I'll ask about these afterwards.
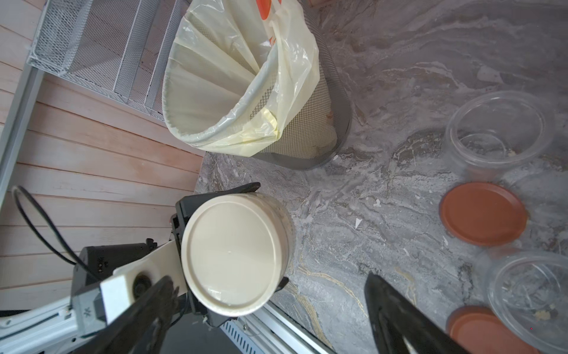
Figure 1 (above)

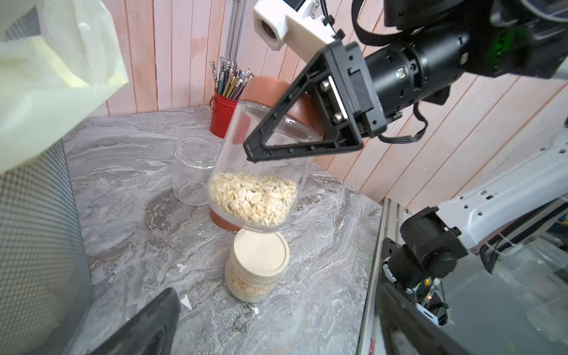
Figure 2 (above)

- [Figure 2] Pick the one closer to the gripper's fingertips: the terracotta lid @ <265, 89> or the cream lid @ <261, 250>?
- The terracotta lid
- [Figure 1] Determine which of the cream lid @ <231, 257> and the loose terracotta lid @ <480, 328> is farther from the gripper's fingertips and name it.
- The loose terracotta lid
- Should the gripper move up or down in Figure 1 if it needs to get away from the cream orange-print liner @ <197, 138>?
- Down
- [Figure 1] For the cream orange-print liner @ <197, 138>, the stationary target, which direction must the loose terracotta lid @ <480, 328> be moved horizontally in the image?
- Left
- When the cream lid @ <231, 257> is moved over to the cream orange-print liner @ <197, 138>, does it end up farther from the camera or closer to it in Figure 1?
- Farther
